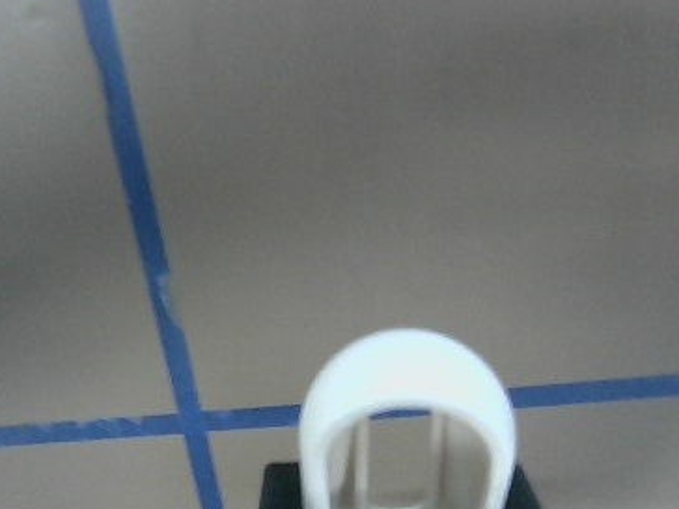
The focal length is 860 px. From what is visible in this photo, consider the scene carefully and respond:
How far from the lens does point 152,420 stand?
340mm

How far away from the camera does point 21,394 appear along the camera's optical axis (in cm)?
33.8

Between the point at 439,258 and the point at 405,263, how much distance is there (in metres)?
0.012

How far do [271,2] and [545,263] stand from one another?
0.131 m

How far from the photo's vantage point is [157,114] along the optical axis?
293 mm

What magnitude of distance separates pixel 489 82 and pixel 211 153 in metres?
0.096

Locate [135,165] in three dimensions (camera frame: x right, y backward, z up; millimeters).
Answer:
(-71, -300, 31)

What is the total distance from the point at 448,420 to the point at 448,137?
168 mm

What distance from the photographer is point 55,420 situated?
0.341 metres

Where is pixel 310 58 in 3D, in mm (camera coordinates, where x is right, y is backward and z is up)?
(-9, -285, 63)

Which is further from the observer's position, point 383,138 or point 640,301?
point 640,301

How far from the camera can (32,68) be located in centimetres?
28.8

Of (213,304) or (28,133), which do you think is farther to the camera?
(213,304)

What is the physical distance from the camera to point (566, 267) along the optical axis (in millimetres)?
312

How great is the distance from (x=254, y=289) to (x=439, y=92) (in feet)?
0.317

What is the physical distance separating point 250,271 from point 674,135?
0.153 meters

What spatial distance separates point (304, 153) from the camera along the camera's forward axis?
297mm

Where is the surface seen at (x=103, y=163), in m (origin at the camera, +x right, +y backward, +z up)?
(-0.082, -0.300, 0.031)

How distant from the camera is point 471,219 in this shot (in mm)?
305

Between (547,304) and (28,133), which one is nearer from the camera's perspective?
(28,133)

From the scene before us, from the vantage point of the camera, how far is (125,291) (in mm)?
321
